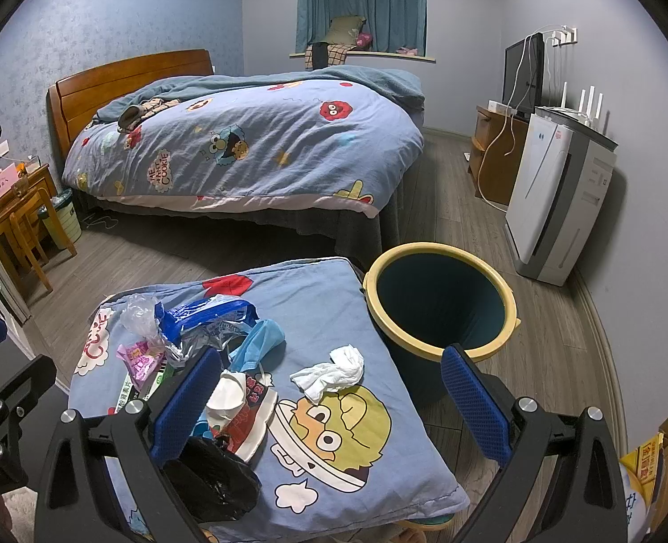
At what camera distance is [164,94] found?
1.05 meters

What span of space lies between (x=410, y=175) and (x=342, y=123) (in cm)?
110.4

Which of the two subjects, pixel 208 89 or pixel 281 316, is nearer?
pixel 281 316

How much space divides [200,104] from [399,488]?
110.9 centimetres

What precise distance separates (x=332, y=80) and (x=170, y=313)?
2.483 feet

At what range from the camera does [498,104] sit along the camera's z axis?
3.297ft

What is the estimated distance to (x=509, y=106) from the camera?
989mm

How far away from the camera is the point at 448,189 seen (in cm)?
139.9

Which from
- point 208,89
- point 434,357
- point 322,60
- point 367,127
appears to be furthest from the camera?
point 322,60

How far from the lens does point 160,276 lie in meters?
0.82

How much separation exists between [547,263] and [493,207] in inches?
23.35

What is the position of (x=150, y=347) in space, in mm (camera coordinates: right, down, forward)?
(-251, 103, 304)

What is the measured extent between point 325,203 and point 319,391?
1.186ft

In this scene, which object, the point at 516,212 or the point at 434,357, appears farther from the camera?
the point at 516,212

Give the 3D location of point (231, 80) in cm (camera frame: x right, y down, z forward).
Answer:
(-44.5, -83.8, 92.7)

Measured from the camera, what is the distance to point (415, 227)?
1.06 m

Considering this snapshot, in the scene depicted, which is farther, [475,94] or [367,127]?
[475,94]

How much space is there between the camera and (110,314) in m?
0.39

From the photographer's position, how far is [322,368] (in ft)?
1.11

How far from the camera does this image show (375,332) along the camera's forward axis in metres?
0.39

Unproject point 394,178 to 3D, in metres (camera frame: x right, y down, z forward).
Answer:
(0.115, -0.178, 0.494)

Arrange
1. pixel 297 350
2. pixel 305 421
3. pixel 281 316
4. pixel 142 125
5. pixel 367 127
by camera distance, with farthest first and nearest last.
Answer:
pixel 142 125 > pixel 367 127 > pixel 281 316 > pixel 297 350 > pixel 305 421
